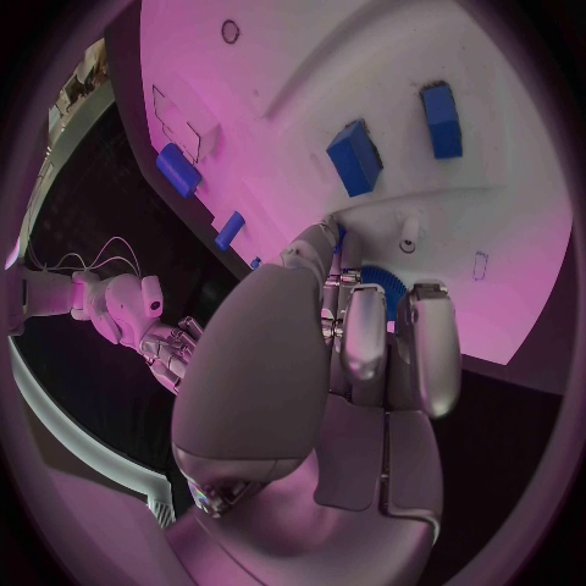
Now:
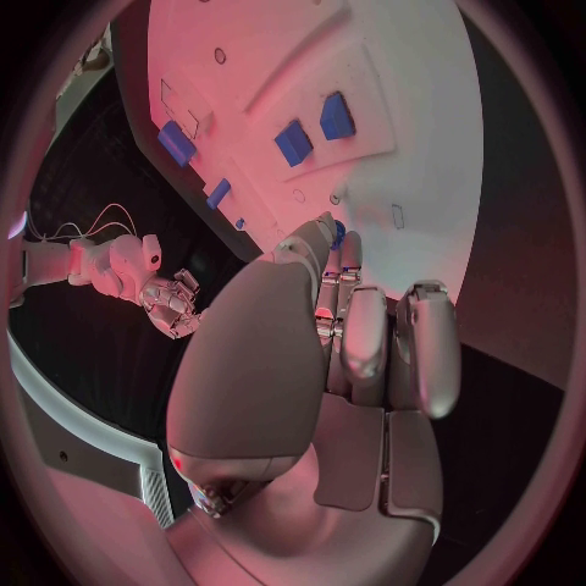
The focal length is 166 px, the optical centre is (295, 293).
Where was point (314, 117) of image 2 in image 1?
[394, 119]
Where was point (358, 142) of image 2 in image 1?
[461, 166]
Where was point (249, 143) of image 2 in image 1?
[272, 163]
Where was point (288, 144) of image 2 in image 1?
[351, 161]
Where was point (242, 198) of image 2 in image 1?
[259, 236]
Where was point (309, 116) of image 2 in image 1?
[385, 116]
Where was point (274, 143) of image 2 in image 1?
[317, 160]
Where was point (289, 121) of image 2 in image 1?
[347, 124]
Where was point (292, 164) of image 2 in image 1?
[353, 192]
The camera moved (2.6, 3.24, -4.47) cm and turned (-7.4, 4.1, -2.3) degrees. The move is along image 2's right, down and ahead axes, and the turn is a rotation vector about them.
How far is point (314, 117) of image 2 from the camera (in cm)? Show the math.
In image 1: (394, 119)
Lens distortion: too large to triangulate
Estimated depth ≈ 8.6 cm
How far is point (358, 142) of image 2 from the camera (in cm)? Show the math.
In image 1: (461, 166)
Lens distortion: too large to triangulate
Estimated depth ≈ 8.4 cm
